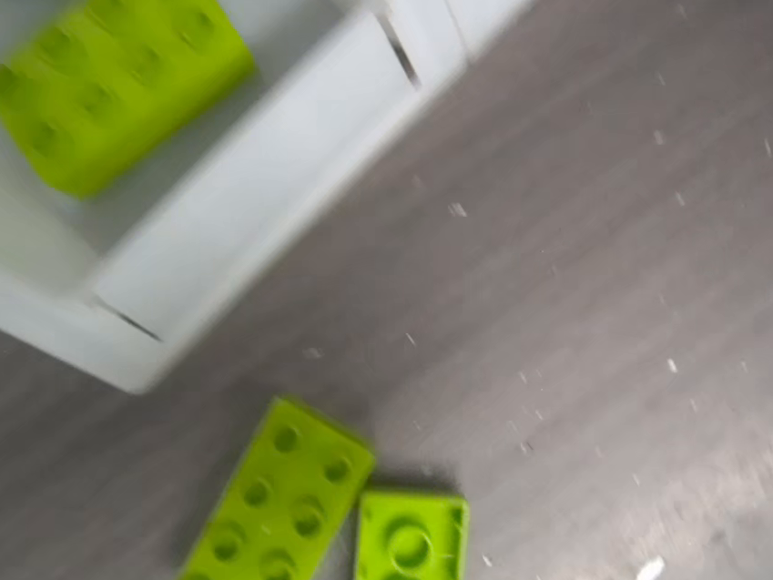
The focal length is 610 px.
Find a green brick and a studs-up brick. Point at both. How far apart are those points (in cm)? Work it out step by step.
Green brick: at (290, 492), depth ~ 17.1 cm
Studs-up brick: at (138, 59), depth ~ 16.0 cm
Difference in the image plane ~ 11.4 cm
Depth difference = 17.1 - 16.0 = 1.1 cm
Distance = sqrt(difference in the image plane**2 + depth difference**2) = sqrt(11.4**2 + 1.1**2) = 11.5 cm
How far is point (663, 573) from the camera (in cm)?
20.1
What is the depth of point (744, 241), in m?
0.200
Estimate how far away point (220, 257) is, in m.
0.152
